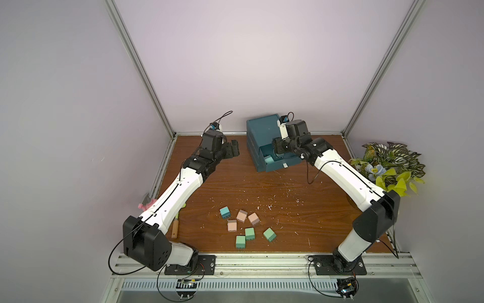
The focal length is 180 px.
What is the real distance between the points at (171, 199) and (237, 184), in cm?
54.9
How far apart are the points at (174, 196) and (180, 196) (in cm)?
1.5
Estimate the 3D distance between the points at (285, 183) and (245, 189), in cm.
21.9
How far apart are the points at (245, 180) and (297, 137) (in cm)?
49.7
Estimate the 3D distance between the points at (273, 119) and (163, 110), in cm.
67.9
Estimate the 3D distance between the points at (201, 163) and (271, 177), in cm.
54.8
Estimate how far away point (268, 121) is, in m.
0.990
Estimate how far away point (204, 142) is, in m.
0.591
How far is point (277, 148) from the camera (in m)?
0.724
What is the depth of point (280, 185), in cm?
99.0
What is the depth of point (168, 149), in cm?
122.6
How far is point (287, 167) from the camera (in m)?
0.842
